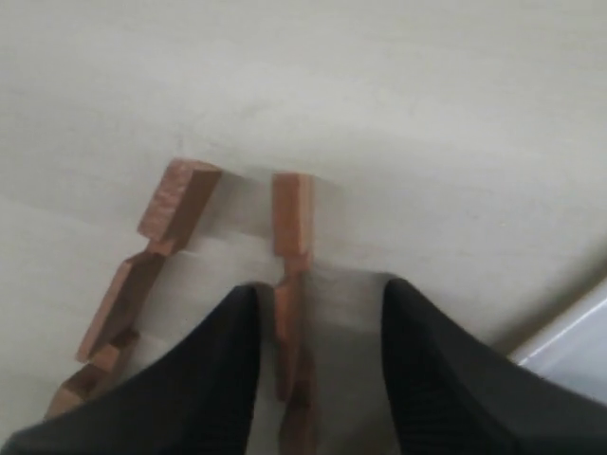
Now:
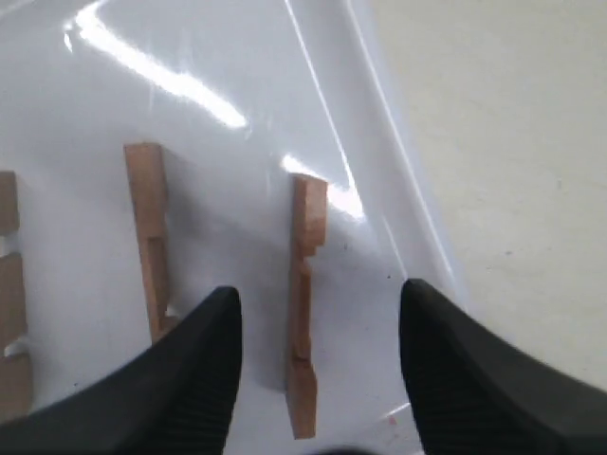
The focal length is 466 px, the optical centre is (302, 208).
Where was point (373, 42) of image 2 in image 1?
out of view
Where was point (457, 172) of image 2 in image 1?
out of view
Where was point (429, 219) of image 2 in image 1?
out of view
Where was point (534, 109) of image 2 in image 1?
out of view
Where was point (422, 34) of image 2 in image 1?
out of view
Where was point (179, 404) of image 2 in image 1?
on the gripper
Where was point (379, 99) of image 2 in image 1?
out of view
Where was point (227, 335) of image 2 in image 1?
on the gripper
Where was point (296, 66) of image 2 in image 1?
out of view
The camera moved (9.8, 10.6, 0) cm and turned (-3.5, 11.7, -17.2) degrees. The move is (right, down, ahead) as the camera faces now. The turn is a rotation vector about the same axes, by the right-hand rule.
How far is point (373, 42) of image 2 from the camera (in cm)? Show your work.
In image 1: out of view, so can't triangulate
Depth by eye ≈ 14.1 cm
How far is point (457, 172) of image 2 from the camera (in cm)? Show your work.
In image 1: out of view, so can't triangulate
Depth by eye ≈ 15.3 cm
